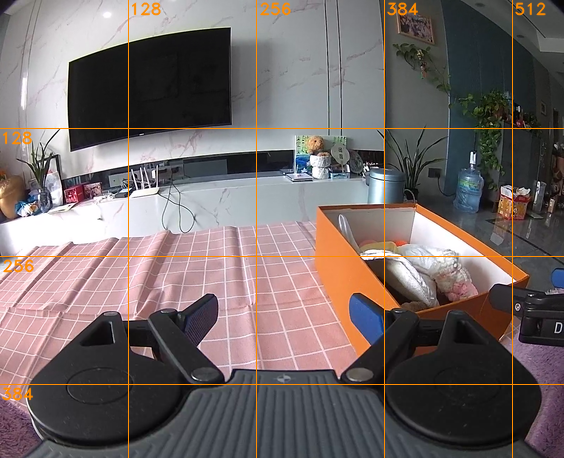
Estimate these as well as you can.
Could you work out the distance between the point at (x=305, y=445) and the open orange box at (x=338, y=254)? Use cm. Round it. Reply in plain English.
Measured point to point, the point at (x=305, y=445) and the open orange box at (x=338, y=254) are 32 centimetres apart.
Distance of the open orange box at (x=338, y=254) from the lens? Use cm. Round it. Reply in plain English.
The camera sees the open orange box at (x=338, y=254) at a depth of 35 centimetres.
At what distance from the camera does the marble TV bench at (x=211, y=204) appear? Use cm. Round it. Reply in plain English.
Judging by eye, the marble TV bench at (x=211, y=204) is 162 centimetres from the camera.
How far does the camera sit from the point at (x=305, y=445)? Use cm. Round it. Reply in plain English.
From the viewpoint of this photo, the point at (x=305, y=445) is 4 centimetres away.
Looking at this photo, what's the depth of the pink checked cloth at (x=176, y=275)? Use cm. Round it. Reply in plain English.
The camera depth at the pink checked cloth at (x=176, y=275) is 47 centimetres.
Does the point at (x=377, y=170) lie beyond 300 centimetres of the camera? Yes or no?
no
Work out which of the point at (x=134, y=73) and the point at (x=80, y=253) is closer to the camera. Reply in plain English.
The nearer to the camera, of the point at (x=134, y=73) and the point at (x=80, y=253), is the point at (x=80, y=253).
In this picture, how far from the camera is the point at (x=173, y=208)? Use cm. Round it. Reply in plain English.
The camera is separated from the point at (x=173, y=208) by 157 centimetres.
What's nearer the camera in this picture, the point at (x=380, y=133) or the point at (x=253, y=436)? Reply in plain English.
Of the point at (x=380, y=133) and the point at (x=253, y=436), the one in front from the camera's view is the point at (x=253, y=436).
